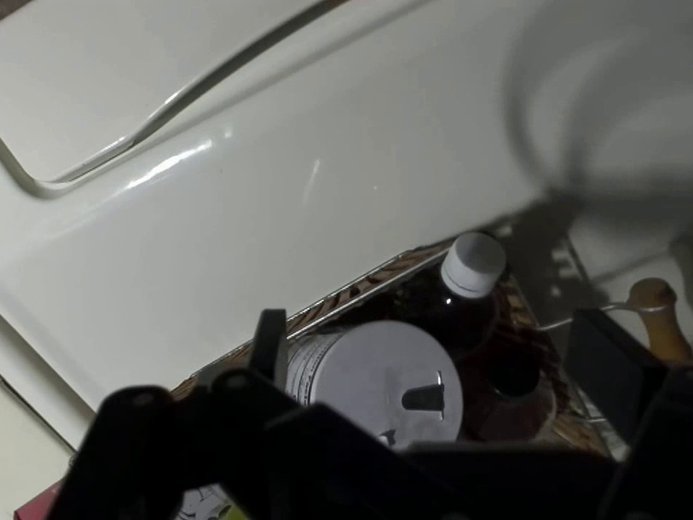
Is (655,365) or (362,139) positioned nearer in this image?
(655,365)

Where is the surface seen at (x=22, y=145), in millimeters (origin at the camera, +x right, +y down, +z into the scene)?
(-247, -87, 397)

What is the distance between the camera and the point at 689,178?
402 mm

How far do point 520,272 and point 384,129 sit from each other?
0.535 ft

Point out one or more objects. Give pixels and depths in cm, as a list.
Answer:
- white-capped bottle (473, 266): 27.8 cm

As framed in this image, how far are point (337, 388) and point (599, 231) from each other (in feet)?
0.881

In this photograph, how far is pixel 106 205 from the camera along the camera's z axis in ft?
1.298

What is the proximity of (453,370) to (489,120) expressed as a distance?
187mm

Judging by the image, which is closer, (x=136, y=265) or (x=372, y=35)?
(x=372, y=35)

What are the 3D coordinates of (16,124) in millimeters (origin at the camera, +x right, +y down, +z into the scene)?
(-251, -103, 397)

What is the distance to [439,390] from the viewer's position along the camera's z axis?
0.279 m

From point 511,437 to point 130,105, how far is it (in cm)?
34.2

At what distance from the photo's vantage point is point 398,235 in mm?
413

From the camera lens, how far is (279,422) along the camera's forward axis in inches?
3.71

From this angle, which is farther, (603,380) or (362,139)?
(362,139)

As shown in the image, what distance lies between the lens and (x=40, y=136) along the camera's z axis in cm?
39.3

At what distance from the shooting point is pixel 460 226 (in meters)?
0.411

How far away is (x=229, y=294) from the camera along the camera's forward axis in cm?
43.1
